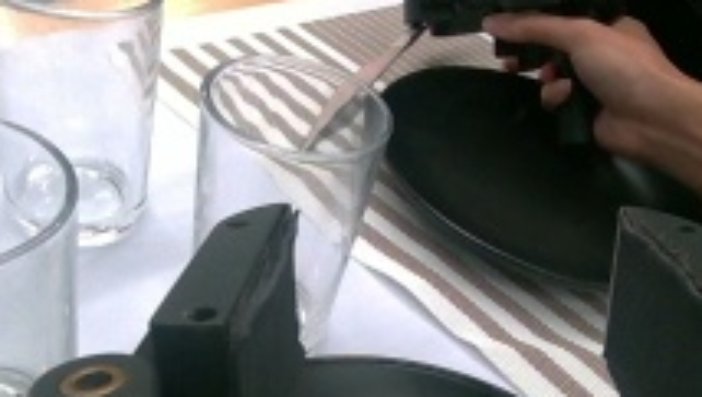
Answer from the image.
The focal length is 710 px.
### Is pixel (237,375) less than 10 centimeters away from where the picture was taken? True or false?
true

### Along the viewing direction, how far away is pixel (434,73), in centimeters?
47.2 centimeters

### How far apart are pixel (434,73) and pixel (237,375) in real space, point to point, in centimeters?
41.4 centimeters

### Pixel (165,70) to pixel (480,231), how far, in centimeters?
21.7 centimeters

### Tell me which of pixel (480,231) and pixel (352,80) is more distant from the lens.
pixel (480,231)

### Pixel (352,80) to pixel (434,336), how far, in centimeters?
12.6 centimeters

